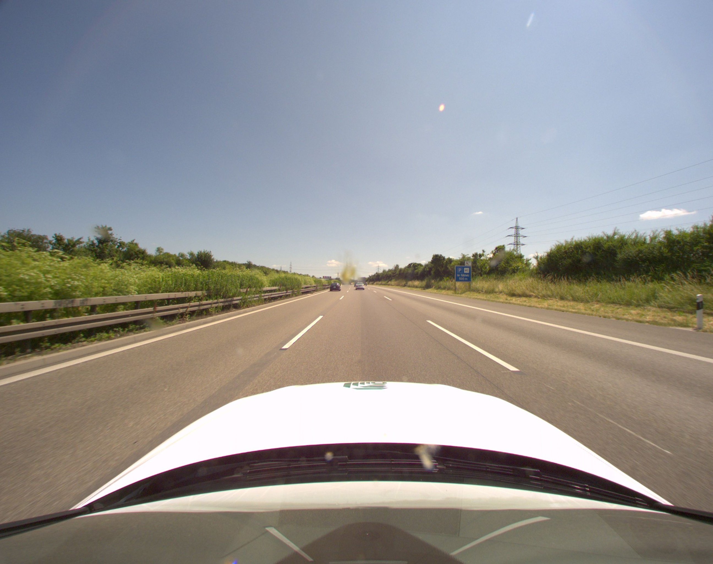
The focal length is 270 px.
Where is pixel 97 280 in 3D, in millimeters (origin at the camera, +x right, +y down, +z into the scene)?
(-7073, -3, 7141)

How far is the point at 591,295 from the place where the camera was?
630 inches

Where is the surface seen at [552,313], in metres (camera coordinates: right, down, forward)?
(8.92, 1.53, 12.47)

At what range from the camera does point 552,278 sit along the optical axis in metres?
22.2

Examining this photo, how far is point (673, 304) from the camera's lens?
1154 cm

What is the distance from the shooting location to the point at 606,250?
1798 cm

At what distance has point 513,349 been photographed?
5.97m

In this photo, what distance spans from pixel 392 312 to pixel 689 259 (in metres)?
15.3

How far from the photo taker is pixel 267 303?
18.1 meters

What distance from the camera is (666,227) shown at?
1464 centimetres

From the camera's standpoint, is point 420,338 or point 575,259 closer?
point 420,338

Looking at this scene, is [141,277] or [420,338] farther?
[141,277]

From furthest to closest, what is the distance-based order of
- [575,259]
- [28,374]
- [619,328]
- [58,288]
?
[575,259], [619,328], [58,288], [28,374]

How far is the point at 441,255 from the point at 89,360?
166ft

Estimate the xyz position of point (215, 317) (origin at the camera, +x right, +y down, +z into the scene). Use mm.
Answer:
(-6130, 1526, 11176)

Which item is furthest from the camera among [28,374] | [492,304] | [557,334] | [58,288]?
[492,304]

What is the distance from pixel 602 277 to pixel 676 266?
11.0 ft

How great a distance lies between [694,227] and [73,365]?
941 inches

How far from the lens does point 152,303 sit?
29.5 ft

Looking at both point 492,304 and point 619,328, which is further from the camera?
point 492,304

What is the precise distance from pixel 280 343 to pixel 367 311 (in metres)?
7.47

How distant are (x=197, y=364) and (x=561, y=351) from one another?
752cm

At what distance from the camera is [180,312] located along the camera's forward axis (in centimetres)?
944
